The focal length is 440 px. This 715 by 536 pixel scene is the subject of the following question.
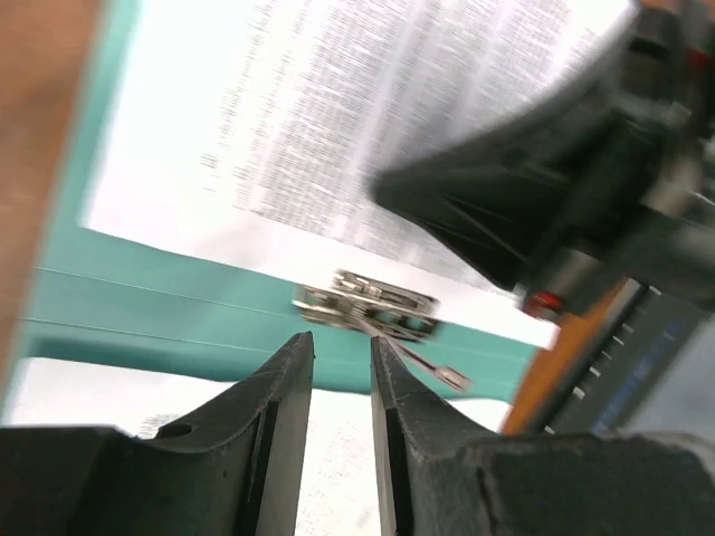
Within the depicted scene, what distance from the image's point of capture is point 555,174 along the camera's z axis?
136 mm

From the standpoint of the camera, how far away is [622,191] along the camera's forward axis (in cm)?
12.6

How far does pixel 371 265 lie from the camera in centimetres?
22.9

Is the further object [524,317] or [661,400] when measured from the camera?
[661,400]

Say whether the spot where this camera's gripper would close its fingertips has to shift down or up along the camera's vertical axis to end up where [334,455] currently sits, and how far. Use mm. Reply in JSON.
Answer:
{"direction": "down", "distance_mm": 87}

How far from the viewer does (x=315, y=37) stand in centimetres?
17.8

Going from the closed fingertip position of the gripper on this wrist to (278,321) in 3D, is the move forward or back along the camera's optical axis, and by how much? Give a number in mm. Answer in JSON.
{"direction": "forward", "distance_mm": 67}

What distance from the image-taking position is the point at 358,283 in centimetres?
22.9

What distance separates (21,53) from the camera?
0.139 m

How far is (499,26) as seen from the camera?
216 millimetres

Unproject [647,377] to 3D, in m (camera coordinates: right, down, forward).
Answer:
(0.282, 0.106, 0.430)

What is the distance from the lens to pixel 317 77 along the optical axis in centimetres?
18.4

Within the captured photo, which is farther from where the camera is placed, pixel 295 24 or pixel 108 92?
pixel 295 24

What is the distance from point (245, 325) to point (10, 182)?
10.5 cm

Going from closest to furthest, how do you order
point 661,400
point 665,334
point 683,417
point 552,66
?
point 552,66, point 665,334, point 661,400, point 683,417

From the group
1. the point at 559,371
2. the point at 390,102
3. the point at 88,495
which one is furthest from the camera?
the point at 559,371

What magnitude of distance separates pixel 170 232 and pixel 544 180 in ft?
0.471

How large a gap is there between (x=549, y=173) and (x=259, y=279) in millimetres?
131

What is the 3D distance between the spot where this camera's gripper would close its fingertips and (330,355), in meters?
0.092

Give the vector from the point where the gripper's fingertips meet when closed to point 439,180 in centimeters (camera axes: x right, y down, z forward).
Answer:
(3.9, -6.2, 3.0)

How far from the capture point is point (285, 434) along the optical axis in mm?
95

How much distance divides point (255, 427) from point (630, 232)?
11.8 cm

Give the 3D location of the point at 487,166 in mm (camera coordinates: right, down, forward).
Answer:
(45, -38, 158)

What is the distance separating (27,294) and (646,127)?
211 millimetres

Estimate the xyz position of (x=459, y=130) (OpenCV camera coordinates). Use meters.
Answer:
(0.049, -0.074, 0.226)

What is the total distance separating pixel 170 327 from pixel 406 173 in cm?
12.5

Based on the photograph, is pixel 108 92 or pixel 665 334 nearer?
pixel 108 92
